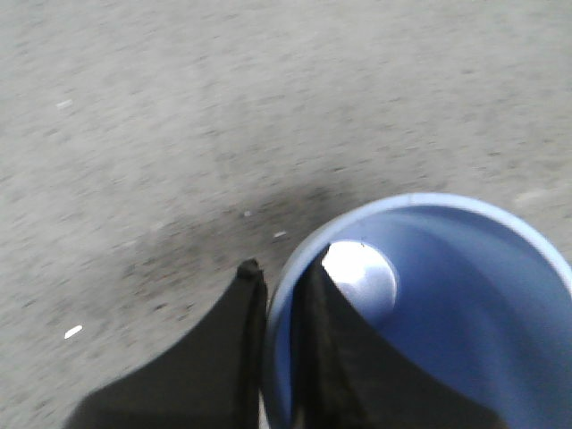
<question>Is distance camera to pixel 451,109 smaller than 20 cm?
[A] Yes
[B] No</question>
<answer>[B]</answer>
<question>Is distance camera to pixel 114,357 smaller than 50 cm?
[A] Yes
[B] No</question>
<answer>[A]</answer>
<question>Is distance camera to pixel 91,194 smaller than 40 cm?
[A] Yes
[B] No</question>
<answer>[A]</answer>
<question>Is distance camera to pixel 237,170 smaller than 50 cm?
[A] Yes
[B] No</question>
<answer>[A]</answer>
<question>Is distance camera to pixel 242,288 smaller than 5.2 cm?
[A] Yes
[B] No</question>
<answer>[B]</answer>
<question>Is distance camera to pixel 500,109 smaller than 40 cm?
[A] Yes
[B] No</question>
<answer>[A]</answer>
